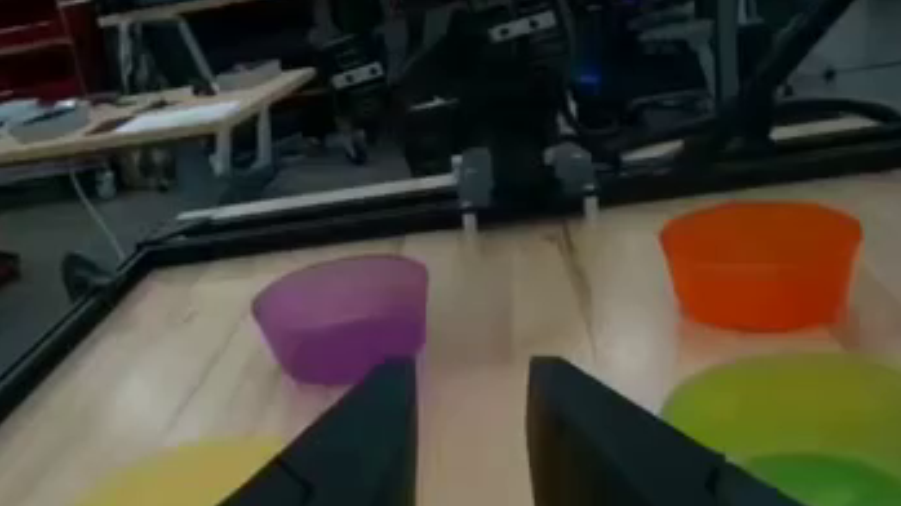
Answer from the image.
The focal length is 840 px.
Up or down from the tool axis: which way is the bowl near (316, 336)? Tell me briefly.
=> The gripper should go down.
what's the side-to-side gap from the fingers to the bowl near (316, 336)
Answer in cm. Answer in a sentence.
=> I need to move sideways to line up with the bowl near (316, 336), and the move is 7.1 cm left.
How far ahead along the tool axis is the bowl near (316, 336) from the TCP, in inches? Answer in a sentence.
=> The along-axis distance from the fingertips to the bowl near (316, 336) works out to 14.8 in.
